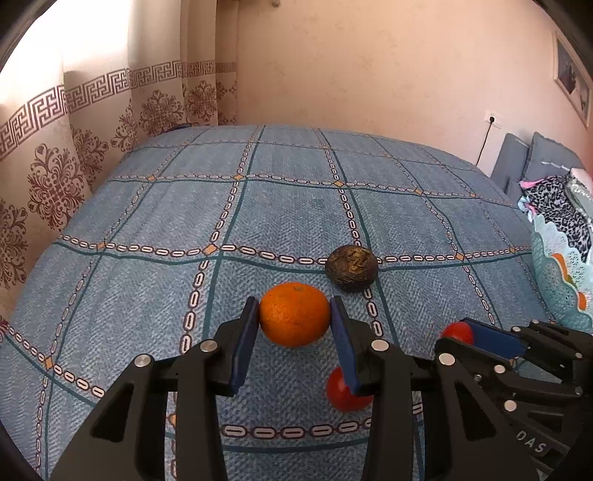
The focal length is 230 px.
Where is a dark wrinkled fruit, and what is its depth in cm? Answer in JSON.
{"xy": [351, 267], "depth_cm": 15.9}
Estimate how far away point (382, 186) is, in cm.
29.1
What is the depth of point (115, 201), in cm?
21.8
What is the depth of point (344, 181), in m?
0.288
